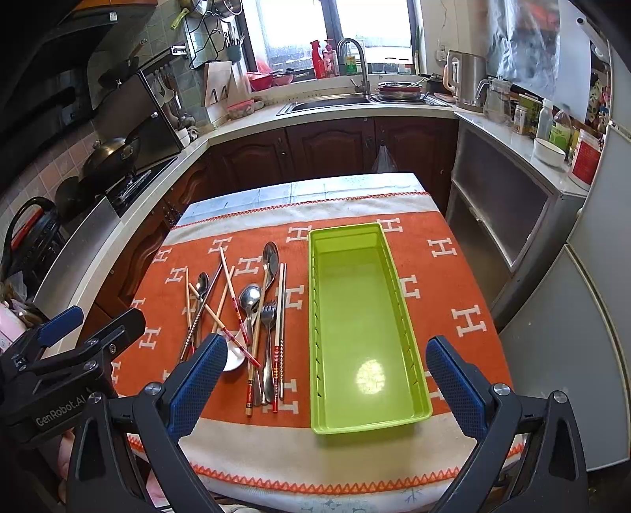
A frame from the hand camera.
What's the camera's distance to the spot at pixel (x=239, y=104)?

roughly 102.9 centimeters

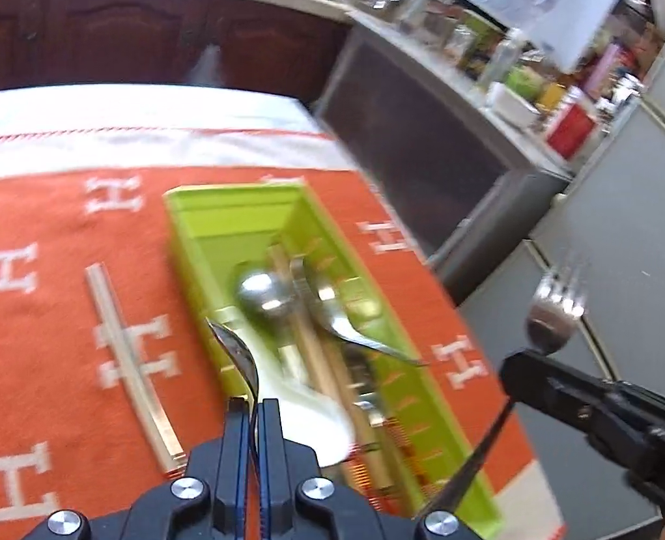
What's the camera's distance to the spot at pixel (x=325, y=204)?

roughly 41.2 centimeters

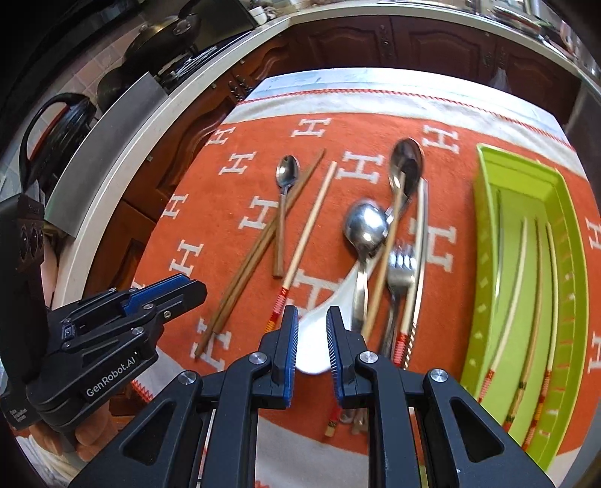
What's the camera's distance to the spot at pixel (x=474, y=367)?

roughly 11.3 centimeters

